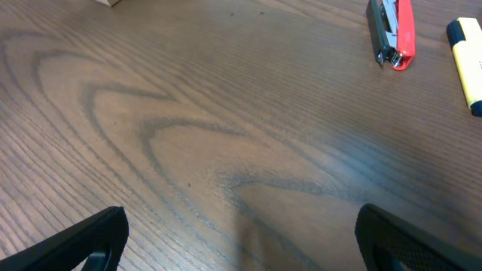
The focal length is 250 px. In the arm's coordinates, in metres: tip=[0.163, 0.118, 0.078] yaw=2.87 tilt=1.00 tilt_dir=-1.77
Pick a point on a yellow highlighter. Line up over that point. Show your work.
Yellow highlighter: pixel (464, 32)
Going straight down, the gripper lands at: (252, 252)
Offset right in the image ≈ 0.215 m
Offset up in the image ≈ 0.193 m
Image right, in the arm's axes = (cos(yaw), sin(yaw)) = (cos(2.87), sin(2.87)) = (-0.963, 0.268)
Image up, in the arm's axes = (-sin(yaw), cos(yaw)) = (-0.268, -0.963)
Move = offset right × image right + offset up × image up = 0.215 × (-0.963, 0.268) + 0.193 × (-0.268, -0.963) = (-0.259, -0.128) m
Target = tip + move = (0.163, 0.118) + (-0.259, -0.128) = (-0.096, -0.010) m
Length of the move = √((-0.259)² + (-0.128)²) = 0.289 m
Lined up already (within 0.02 m)? 0.289 ≥ 0.02, so no
